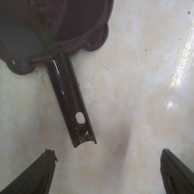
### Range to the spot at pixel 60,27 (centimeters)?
13 cm

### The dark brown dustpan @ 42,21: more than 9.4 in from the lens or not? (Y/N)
N

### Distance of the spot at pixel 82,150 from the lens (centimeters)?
18 cm

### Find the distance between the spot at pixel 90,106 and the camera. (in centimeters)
16 cm

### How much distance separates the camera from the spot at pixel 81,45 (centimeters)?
14 cm

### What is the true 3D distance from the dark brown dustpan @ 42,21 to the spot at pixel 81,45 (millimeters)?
45 mm

